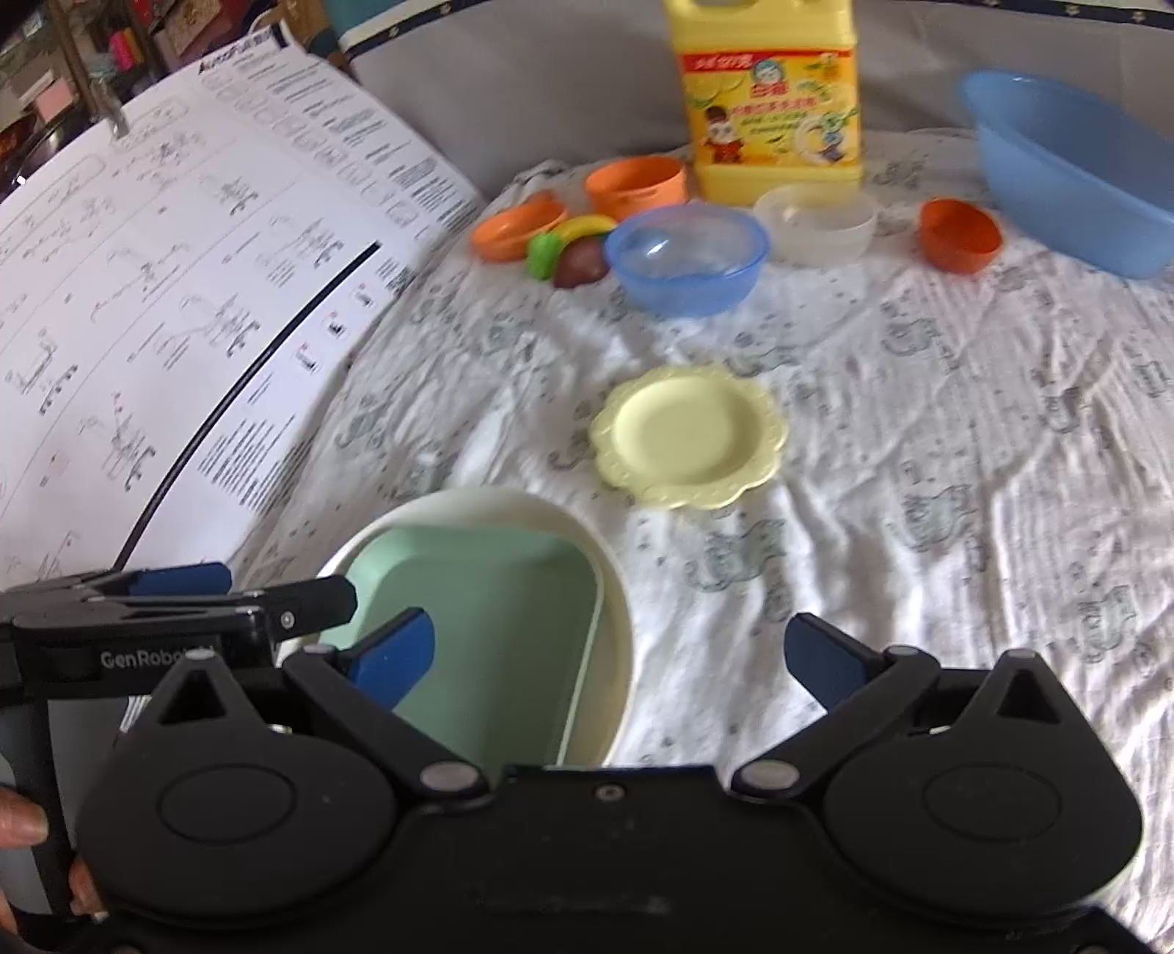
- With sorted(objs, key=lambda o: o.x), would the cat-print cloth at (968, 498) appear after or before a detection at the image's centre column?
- After
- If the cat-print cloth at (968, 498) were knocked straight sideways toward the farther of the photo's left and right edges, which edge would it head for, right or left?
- Left
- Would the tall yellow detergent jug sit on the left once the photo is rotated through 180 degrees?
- Yes
